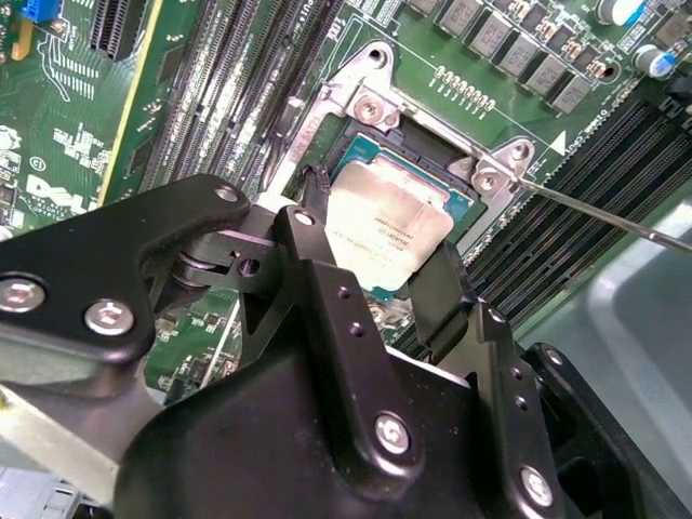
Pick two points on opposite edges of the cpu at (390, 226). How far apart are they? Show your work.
Real size ≈ 4.4 cm
Edge pixels: (330, 190), (433, 252)
Apparent size = √((433 − 330)² + (252 − 190)²) = 120 px
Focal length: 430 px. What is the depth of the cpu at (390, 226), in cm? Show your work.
Depth = focal length × real size / apparent size = 430 × 4.4 / 120 = 15.8 cm
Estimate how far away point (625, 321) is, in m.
0.155
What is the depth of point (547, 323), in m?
0.183
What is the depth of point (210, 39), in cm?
12.2
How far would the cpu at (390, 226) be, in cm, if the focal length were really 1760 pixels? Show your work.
Depth = focal length × real size / apparent size = 1760 × 4.4 / 120 = 64.5 cm
